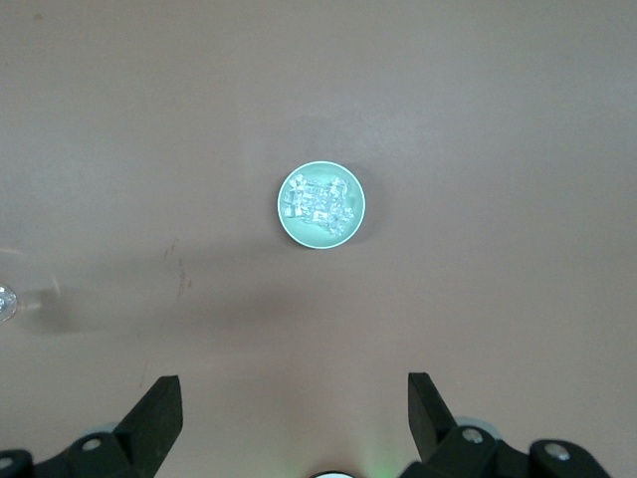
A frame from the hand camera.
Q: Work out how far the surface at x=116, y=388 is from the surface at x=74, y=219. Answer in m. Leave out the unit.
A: 0.311
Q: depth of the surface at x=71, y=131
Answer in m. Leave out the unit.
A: 0.620
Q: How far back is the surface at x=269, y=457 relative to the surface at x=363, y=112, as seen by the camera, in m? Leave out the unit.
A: 0.096
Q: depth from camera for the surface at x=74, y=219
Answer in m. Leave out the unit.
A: 0.642
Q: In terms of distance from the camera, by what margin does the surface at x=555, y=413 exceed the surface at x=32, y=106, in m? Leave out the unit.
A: 0.096
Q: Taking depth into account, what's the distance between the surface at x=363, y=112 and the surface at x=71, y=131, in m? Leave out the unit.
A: 0.476
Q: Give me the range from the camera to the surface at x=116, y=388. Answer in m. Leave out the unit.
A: 0.691
